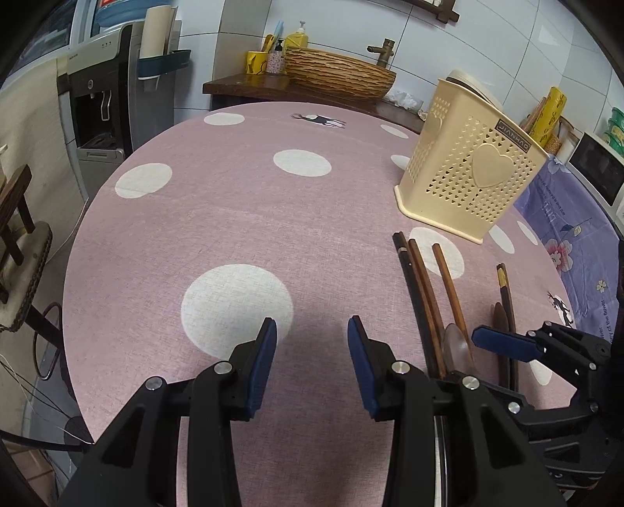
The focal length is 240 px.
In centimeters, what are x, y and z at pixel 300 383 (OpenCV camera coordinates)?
(-0.6, 6.8, 12.1)

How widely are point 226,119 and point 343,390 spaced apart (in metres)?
0.407

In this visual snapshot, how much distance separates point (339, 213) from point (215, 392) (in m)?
0.189

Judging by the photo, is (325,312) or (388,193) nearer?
(325,312)

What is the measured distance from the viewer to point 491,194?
0.666 ft

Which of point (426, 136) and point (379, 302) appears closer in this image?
point (379, 302)

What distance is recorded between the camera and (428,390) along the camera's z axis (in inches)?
2.49

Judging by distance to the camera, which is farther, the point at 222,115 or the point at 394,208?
the point at 222,115

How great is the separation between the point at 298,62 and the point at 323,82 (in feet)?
0.344

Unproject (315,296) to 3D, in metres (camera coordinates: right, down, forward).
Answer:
(0.002, 0.023, 0.159)

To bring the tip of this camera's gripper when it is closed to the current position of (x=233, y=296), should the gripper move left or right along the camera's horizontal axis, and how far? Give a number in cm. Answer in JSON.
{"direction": "left", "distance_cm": 5.0}

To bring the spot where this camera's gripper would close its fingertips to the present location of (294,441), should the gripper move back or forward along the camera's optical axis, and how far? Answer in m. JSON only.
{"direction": "back", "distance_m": 0.032}

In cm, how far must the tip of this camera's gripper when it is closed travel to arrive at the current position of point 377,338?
4.9

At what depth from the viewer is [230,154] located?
0.836ft

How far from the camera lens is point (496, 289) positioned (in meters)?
0.210

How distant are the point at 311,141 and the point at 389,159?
13.0cm

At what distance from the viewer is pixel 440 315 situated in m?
0.171

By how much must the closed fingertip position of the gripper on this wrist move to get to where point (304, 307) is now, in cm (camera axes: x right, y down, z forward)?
(-0.5, -0.5, 2.1)

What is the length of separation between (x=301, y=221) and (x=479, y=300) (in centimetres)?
19.0

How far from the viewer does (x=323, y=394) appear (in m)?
0.119

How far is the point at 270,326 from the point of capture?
4.36 inches

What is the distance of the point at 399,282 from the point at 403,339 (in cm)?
4.9

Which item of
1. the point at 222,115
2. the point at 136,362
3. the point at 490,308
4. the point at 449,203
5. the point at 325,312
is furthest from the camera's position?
the point at 222,115

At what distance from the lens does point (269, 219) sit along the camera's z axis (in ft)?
0.643

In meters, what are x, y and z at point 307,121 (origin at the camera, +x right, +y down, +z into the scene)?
(-0.010, -0.257, 0.383)

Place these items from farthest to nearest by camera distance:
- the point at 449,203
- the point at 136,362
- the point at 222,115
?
the point at 222,115, the point at 449,203, the point at 136,362

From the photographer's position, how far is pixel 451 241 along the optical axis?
0.240 metres
